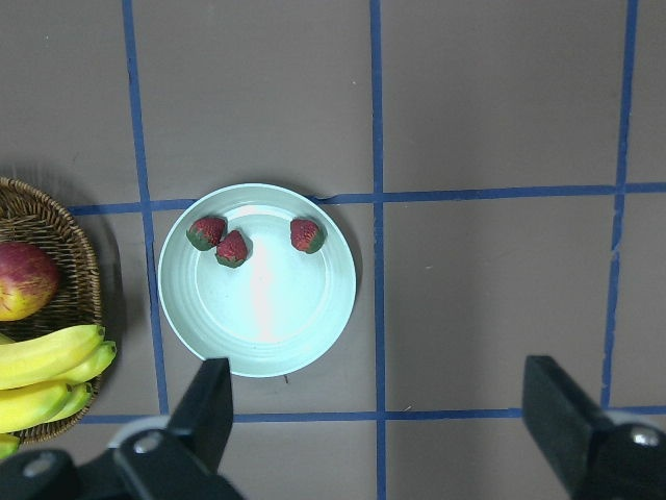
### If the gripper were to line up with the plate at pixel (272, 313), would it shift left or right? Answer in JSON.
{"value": "left"}

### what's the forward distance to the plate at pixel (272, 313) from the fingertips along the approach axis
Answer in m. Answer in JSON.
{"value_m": 0.337}

